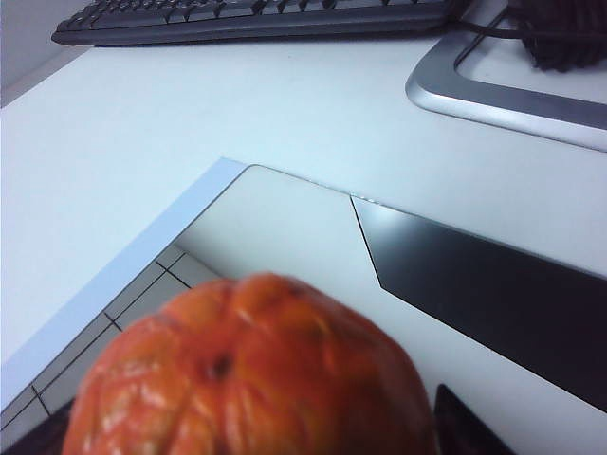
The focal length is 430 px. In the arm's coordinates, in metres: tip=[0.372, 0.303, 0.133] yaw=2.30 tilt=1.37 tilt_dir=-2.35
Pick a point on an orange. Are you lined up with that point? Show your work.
Orange: pixel (247, 379)
Spot straight below the gripper: (268, 393)
Gap right in the picture ≈ 0.008 m (as if seen from straight overhead; perspective puts the point's pixel left of the landing spot)
Gap up in the picture ≈ -0.012 m (as if seen from straight overhead; perspective puts the point's pixel above the landing spot)
Picture right, in the arm's axes = (cos(yaw), sin(yaw)) = (cos(2.30), sin(2.30)) = (-0.666, 0.746)
Picture up, in the arm's axes = (-sin(yaw), cos(yaw)) = (-0.746, -0.666)
Move = gap right · picture right + gap up · picture up = 0.008 · (-0.666, 0.746) + (-0.012) · (-0.746, -0.666) = (0.004, 0.014) m
Target = tip + move = (0.372, 0.303) + (0.004, 0.014) = (0.376, 0.317) m
Distance to move = √(0.004² + 0.014²) = 0.015 m
Lined up (within 0.02 m)? 0.015 < 0.02, so yes
